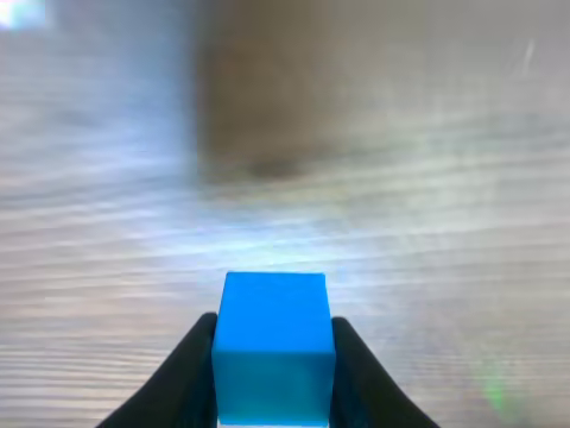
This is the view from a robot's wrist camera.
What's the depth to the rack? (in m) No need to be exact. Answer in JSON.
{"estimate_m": null}
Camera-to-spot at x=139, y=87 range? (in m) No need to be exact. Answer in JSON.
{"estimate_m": 0.12}
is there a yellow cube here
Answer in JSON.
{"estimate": false}
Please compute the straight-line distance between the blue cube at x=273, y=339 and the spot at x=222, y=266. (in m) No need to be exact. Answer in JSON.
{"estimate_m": 0.07}
